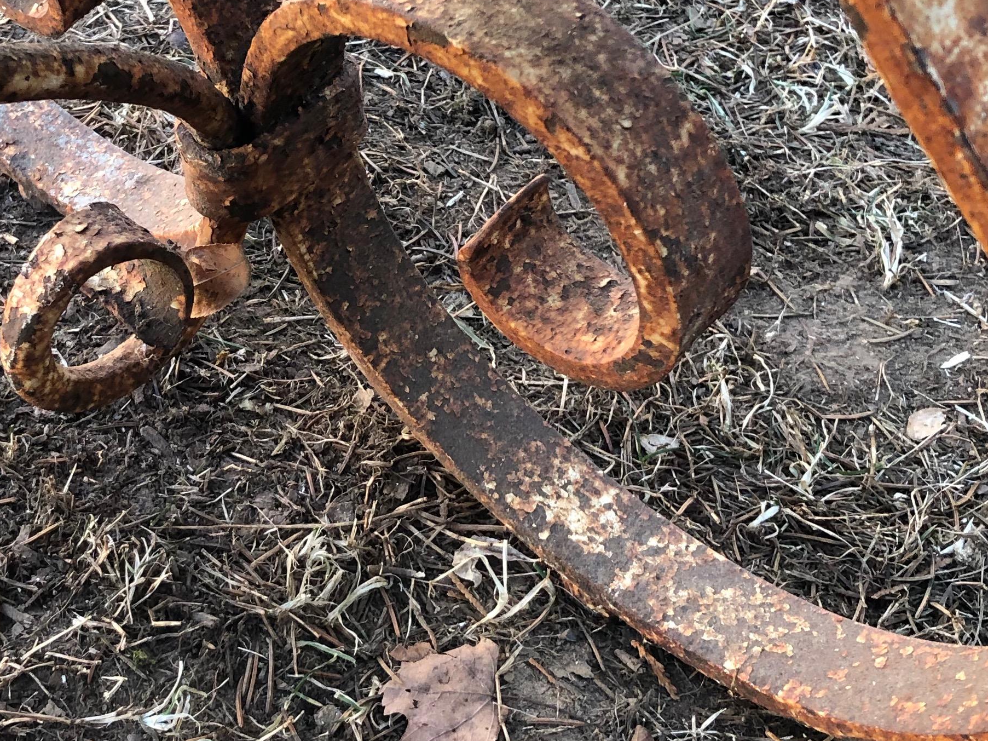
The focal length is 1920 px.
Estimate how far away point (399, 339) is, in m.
0.61
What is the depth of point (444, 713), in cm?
57.8
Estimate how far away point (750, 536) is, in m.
0.62
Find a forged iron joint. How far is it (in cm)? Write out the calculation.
Pixel: (274, 158)
Opposite edges: (192, 204), (360, 107)
Size in pixels = √((360 - 192)² + (204 - 107)²) = 194 px
Real size ≈ 5.7 cm
Distance from the camera = focal length · real size / size in pixels = 1920 · 5.7 / 194 = 56.4 cm
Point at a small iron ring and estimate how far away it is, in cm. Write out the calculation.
Pixel: (58, 293)
Opposite edges: (29, 403), (148, 235)
Size in pixels = √((148 - 29)² + (403 - 235)²) = 206 px
Real size ≈ 5.7 cm
Distance from the camera = focal length · real size / size in pixels = 1920 · 5.7 / 206 = 53.1 cm
